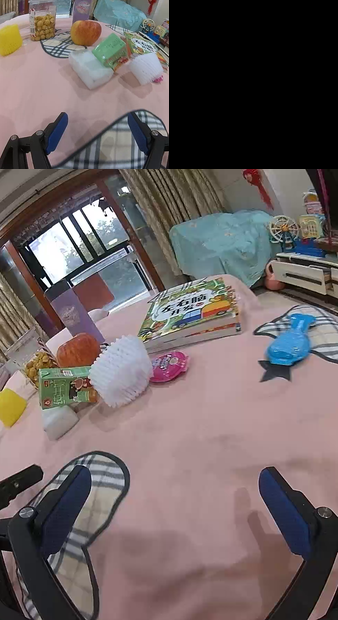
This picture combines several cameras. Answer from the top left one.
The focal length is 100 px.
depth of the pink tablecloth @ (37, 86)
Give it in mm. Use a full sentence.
The z-distance from the camera to the pink tablecloth @ (37, 86) is 159 millimeters.
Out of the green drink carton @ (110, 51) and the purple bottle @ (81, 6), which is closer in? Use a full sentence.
In the comparison between the green drink carton @ (110, 51) and the purple bottle @ (81, 6), the closer to the camera is the green drink carton.
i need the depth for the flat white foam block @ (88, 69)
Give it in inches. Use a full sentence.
Seen from the camera, the flat white foam block @ (88, 69) lies at a depth of 6.2 inches.
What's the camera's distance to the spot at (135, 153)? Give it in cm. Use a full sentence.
From where the picture was taken, the spot at (135, 153) is about 10.1 centimeters away.
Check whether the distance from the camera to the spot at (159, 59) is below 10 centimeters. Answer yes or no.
No.
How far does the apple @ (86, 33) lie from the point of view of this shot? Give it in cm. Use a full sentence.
The apple @ (86, 33) has a depth from the camera of 23.3 centimeters.
